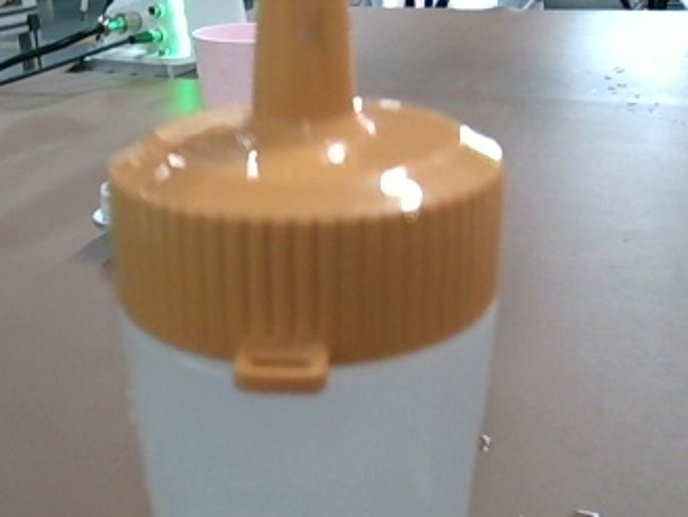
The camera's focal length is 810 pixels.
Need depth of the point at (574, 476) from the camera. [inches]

That's 11.6 in.

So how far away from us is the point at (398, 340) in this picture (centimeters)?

The camera is 9.5 cm from the point at (398, 340).

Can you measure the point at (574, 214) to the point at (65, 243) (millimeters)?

About 325 mm.

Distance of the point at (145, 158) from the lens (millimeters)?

I'd estimate 99 mm.

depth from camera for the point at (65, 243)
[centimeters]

Around 48.8 cm.

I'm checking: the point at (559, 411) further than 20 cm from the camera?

yep

